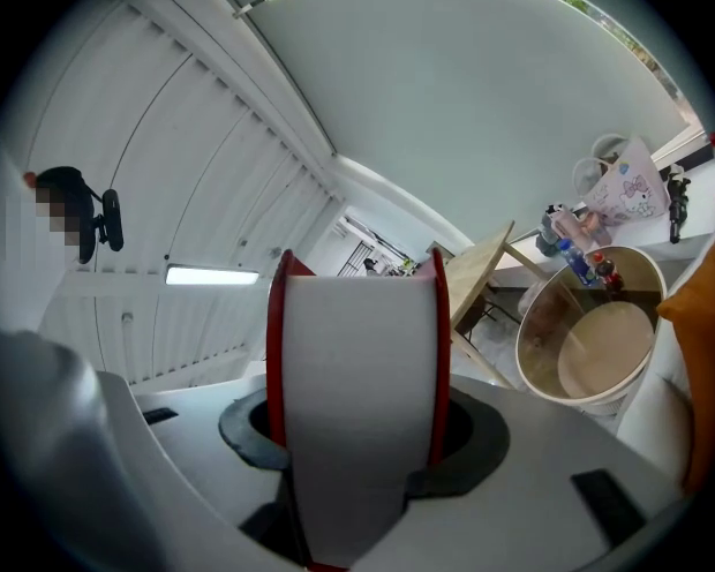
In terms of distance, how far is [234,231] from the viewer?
178.9 cm

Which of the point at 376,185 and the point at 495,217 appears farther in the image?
the point at 376,185

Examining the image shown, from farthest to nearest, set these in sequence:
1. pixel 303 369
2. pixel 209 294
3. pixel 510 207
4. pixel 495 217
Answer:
pixel 209 294, pixel 495 217, pixel 510 207, pixel 303 369

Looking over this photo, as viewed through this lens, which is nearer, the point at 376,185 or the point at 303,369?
the point at 303,369

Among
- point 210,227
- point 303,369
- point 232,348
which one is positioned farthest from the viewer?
point 232,348

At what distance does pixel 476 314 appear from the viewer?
121.9 centimetres

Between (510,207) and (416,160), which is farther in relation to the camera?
(416,160)

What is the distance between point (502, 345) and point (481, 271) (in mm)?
992

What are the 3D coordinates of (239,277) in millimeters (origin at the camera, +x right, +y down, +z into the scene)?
(-1433, -98, 1887)

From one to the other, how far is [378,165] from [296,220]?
163.5 cm

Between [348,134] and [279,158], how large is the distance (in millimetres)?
882

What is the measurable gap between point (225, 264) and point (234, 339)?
2.009 metres

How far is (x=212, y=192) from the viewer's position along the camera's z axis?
127.1cm

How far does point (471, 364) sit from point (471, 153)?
1772 millimetres

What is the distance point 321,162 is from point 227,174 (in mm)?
1087

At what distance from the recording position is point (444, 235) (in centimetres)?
160.7

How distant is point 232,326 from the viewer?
2.859 meters

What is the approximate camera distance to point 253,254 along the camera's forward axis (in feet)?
7.518

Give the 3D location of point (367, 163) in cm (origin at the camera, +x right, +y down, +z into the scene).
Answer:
(10.2, -131.8, 163.5)

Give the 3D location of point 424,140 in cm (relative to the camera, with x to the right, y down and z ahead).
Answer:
(43.1, -93.6, 87.5)

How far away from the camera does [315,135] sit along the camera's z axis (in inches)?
57.00

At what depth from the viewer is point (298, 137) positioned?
4.677 feet

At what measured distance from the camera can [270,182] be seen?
176.7 cm
